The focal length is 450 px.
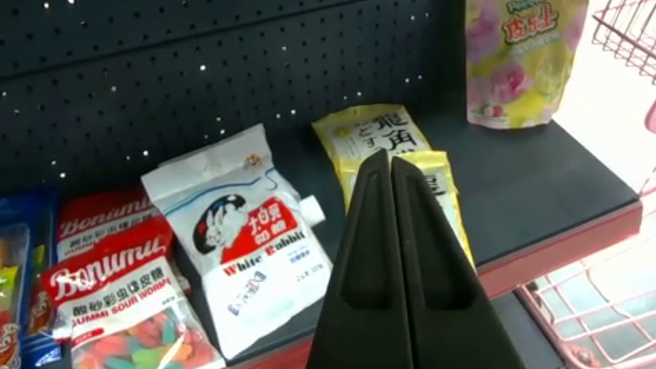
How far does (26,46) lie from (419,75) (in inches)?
18.24

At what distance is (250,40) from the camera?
535 mm

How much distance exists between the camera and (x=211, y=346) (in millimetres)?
435

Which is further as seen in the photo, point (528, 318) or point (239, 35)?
point (528, 318)

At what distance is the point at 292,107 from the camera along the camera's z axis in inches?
24.19

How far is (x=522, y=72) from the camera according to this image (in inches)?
22.84

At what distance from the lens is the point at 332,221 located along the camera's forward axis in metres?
0.518

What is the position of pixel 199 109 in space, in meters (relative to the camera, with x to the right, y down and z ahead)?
(-0.155, -0.091, 0.569)

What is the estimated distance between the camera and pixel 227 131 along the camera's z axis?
0.603m

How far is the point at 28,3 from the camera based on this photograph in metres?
0.440

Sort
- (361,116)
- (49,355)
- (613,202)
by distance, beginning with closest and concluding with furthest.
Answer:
(49,355) → (613,202) → (361,116)

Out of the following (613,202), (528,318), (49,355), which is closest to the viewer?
(49,355)

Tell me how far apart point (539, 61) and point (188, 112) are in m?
0.451

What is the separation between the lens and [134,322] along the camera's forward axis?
16.82 inches

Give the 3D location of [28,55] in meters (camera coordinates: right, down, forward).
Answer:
(-0.294, -0.126, 0.468)

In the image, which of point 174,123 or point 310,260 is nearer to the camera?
point 310,260

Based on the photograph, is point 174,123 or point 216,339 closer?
point 216,339

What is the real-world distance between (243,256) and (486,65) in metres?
0.389

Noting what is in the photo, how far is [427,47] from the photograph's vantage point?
623 millimetres

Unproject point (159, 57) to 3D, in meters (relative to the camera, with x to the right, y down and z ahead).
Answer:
(-0.182, -0.138, 0.511)

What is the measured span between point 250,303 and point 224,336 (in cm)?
3.8

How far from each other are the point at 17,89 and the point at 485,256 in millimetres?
517

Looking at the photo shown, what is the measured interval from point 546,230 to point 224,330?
0.363 metres
